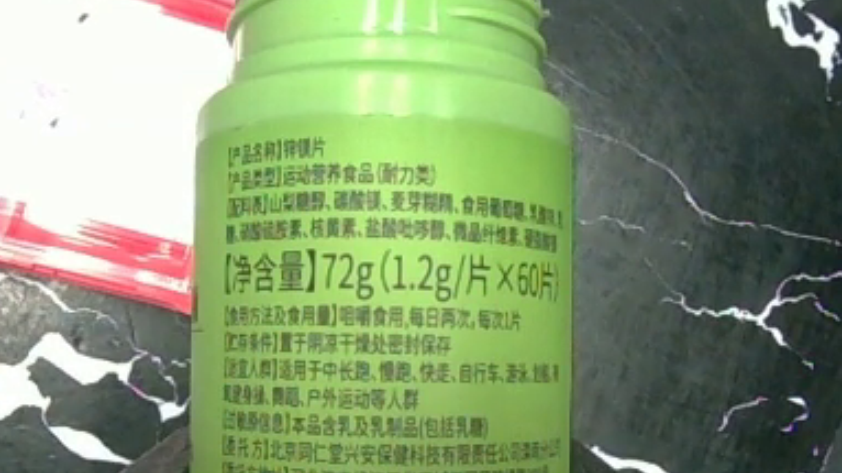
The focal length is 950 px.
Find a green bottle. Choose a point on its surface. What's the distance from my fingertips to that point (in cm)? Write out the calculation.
Where the fingertips would meet: at (378, 452), depth ≈ 14.9 cm
Green bottle: at (381, 317), depth ≈ 10.1 cm
Ahead = object depth − fingertip depth = 10.1 − 14.9 = -4.8 cm
Right of the fingertips ≈ 0.1 cm
Down from the fingertips ≈ -2.0 cm
Total distance = √(ahead² + right² + down²) = √((-4.8)² + 0.1² + (-2.0)²) = 5.2 cm
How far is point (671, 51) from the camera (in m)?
0.207
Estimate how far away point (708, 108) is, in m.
0.210
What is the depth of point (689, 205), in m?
0.209
